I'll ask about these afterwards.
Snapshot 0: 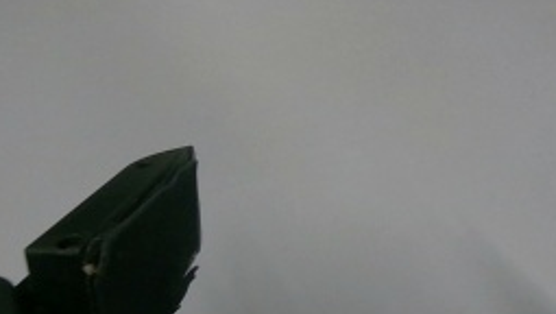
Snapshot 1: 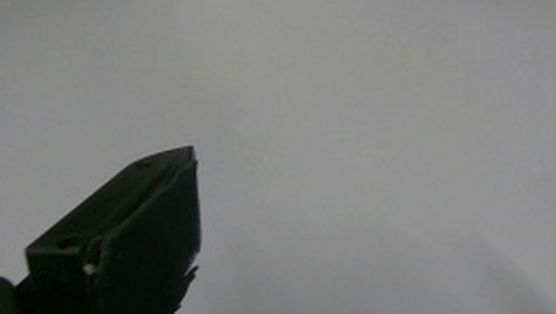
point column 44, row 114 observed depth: 24.7 centimetres.
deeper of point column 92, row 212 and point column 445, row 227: Point column 445, row 227.
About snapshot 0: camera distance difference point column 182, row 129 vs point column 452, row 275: 6.7 centimetres.
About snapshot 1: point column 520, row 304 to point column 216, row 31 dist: 23.3 centimetres.
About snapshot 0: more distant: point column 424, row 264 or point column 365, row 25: Point column 365, row 25.
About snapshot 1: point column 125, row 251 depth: 7.1 centimetres.
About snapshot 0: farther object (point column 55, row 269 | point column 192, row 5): Point column 192, row 5.
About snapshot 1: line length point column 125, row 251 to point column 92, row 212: 0.8 centimetres.
